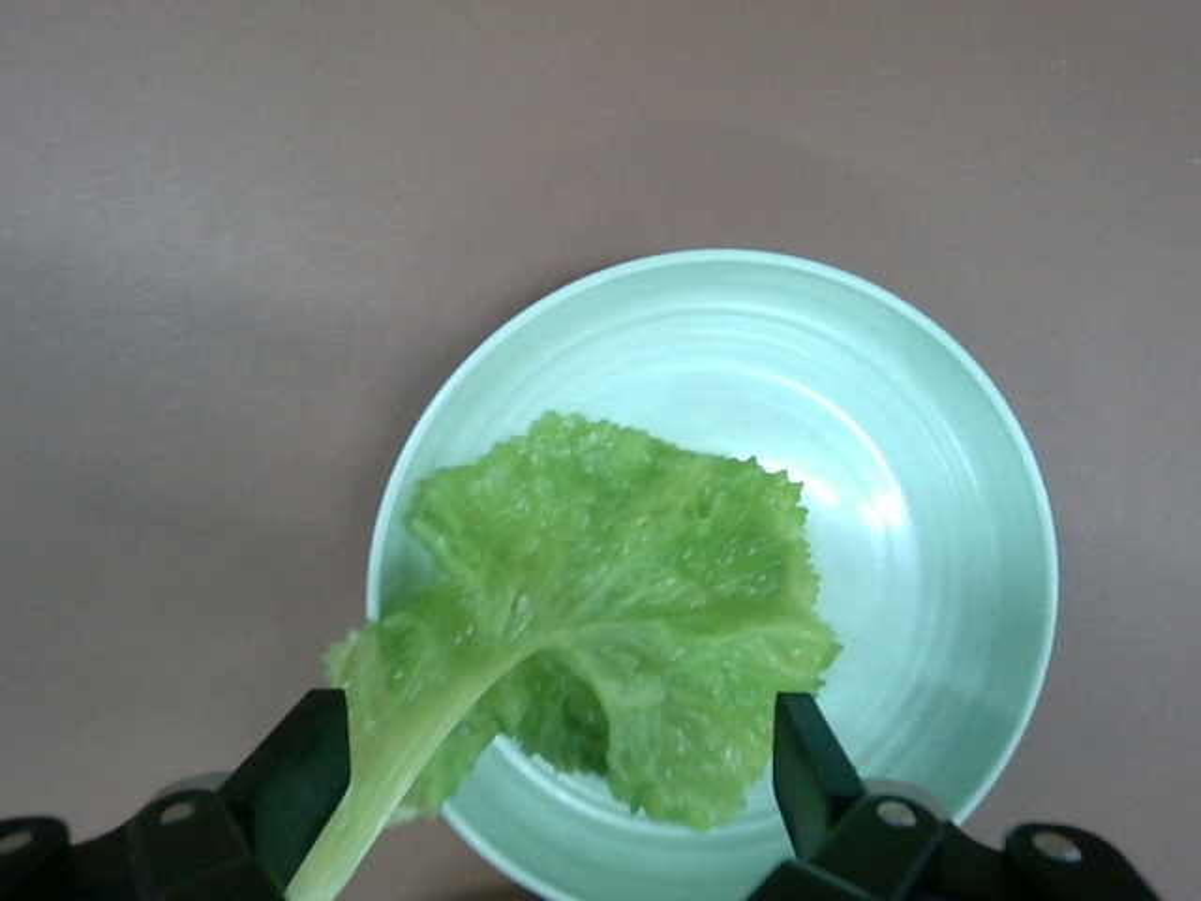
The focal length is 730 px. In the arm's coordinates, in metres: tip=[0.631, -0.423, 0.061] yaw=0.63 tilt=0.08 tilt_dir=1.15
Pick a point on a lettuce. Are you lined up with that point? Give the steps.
Lettuce: pixel (614, 618)
Where the gripper would land: (559, 668)
Offset right in the image ≈ 0.016 m
Offset up in the image ≈ 0.015 m
Image right, in the arm's axes = (cos(yaw), sin(yaw)) = (cos(0.63), sin(0.63)) = (0.808, 0.589)
Image up, in the arm's axes = (-sin(yaw), cos(yaw)) = (-0.589, 0.808)
Move = offset right × image right + offset up × image up = 0.016 × (0.808, 0.589) + 0.015 × (-0.589, 0.808) = (0.004, 0.022) m
Target = tip + move = (0.631, -0.423) + (0.004, 0.022) = (0.635, -0.401) m
Length of the move = √(0.004² + 0.022²) = 0.022 m
Lined up (within 0.02 m)? 0.022 ≥ 0.02, so no
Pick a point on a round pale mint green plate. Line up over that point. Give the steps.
Round pale mint green plate: pixel (774, 357)
Where the gripper would land: (559, 668)
Offset right in the image ≈ 0.066 m
Offset up in the image ≈ 0.089 m
Image right, in the arm's axes = (cos(yaw), sin(yaw)) = (cos(0.63), sin(0.63)) = (0.808, 0.589)
Image up, in the arm's axes = (-sin(yaw), cos(yaw)) = (-0.589, 0.808)
Move = offset right × image right + offset up × image up = 0.066 × (0.808, 0.589) + 0.089 × (-0.589, 0.808) = (0.001, 0.111) m
Target = tip + move = (0.631, -0.423) + (0.001, 0.111) = (0.632, -0.312) m
Length of the move = √(0.001² + 0.111²) = 0.111 m
Lined up already (within 0.02 m)? 0.111 ≥ 0.02, so no
